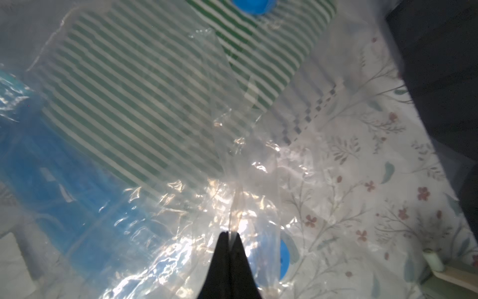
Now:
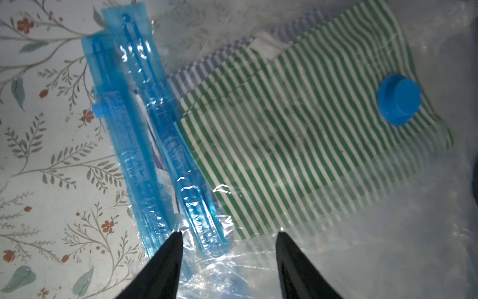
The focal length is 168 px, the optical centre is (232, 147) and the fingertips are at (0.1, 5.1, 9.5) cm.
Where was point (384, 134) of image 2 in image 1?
[253, 27]
